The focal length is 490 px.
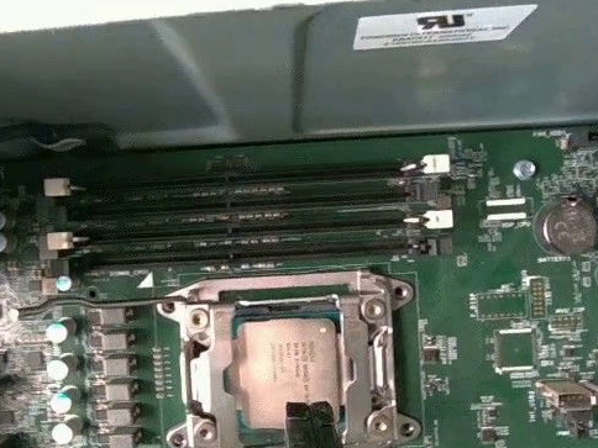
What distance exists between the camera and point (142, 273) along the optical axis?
0.648 ft

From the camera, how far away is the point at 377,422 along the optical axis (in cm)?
19.4

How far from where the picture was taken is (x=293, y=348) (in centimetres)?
19.0

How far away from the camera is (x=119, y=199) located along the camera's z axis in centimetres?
19.7

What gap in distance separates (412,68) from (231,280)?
4.52 inches

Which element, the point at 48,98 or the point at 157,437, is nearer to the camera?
the point at 48,98

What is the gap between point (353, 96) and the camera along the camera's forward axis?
0.460 feet

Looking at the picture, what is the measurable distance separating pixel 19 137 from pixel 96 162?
40 mm

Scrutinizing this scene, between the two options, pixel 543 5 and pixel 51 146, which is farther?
pixel 51 146

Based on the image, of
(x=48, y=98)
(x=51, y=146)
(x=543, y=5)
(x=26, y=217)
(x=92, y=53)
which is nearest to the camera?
(x=543, y=5)

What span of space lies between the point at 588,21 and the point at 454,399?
0.503ft

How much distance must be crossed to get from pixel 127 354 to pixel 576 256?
186mm

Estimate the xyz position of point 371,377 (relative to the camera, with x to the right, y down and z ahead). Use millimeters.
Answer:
(28, 61, 194)

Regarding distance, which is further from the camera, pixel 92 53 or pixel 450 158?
pixel 450 158

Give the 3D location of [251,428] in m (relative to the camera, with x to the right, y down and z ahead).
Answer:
(-0.019, 0.081, 0.191)

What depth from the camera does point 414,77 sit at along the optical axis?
124 millimetres

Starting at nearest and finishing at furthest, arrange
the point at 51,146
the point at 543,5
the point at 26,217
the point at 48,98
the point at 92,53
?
1. the point at 543,5
2. the point at 92,53
3. the point at 48,98
4. the point at 51,146
5. the point at 26,217

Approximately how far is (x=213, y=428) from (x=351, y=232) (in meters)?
0.096

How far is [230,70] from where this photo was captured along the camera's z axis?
0.108 metres

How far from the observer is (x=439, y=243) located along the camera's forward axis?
0.595 feet

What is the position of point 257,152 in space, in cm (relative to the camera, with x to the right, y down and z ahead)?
(-1.7, -2.9, 19.8)

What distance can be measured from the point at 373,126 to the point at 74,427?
0.558 ft

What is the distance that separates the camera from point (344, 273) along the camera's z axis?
198mm
